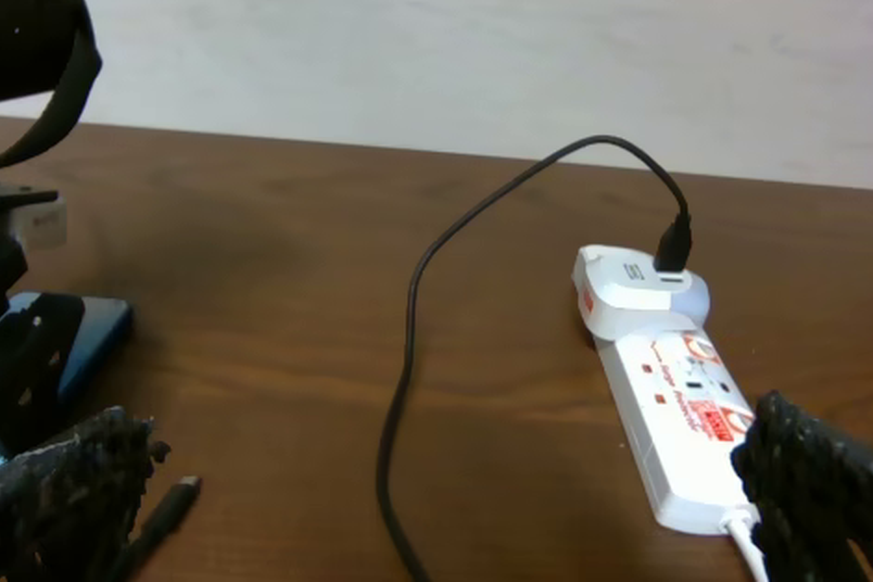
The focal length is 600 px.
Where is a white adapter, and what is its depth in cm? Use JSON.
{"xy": [686, 416], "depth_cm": 29.4}
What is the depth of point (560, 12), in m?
0.533
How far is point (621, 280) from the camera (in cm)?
35.3
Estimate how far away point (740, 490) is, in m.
0.263
